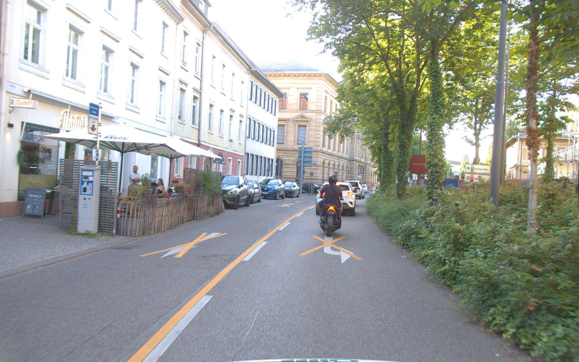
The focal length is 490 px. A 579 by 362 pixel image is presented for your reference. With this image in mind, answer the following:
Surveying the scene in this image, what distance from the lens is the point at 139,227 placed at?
505 inches

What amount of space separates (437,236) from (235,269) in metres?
4.02

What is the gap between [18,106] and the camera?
550 inches

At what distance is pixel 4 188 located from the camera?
1395 centimetres

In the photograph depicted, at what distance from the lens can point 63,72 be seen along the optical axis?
54.8 feet

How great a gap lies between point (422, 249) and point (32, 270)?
7.12m

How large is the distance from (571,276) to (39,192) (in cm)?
1432

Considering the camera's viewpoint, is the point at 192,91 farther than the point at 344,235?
Yes

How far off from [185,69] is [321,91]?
4239 cm

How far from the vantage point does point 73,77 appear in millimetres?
17980

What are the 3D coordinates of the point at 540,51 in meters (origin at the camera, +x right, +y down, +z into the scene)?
(3.64, -1.79, 7.21)

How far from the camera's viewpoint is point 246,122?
46389 millimetres

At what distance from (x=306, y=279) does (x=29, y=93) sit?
11539 mm

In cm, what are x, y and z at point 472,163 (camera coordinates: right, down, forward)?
(1084, -87, 2962)

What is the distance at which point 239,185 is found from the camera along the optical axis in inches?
1011

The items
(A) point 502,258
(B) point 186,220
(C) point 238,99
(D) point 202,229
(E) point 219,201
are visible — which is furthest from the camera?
(C) point 238,99

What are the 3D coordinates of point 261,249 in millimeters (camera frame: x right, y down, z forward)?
(-742, 1524, 10961)

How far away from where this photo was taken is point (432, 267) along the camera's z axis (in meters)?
7.86

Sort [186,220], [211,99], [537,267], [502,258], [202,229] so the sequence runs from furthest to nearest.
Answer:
[211,99] → [186,220] → [202,229] → [502,258] → [537,267]

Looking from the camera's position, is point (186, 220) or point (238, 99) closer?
point (186, 220)

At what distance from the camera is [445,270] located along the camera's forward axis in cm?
758

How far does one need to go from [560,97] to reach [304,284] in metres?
16.7
